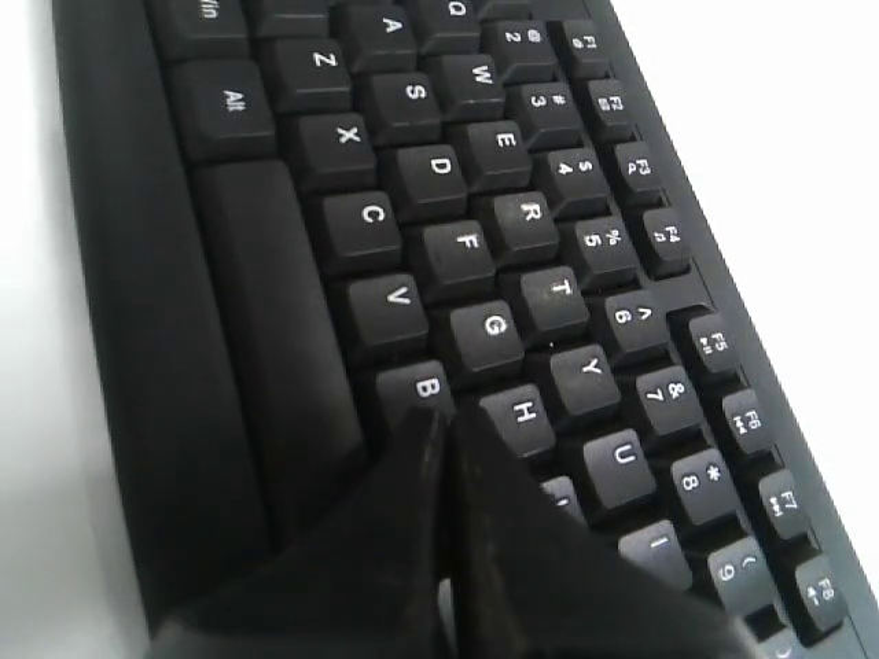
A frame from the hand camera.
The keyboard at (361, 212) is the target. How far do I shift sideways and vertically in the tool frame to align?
1.7 centimeters to the left, 4.2 centimeters up
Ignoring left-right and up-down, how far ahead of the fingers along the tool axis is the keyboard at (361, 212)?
approximately 3.6 centimeters
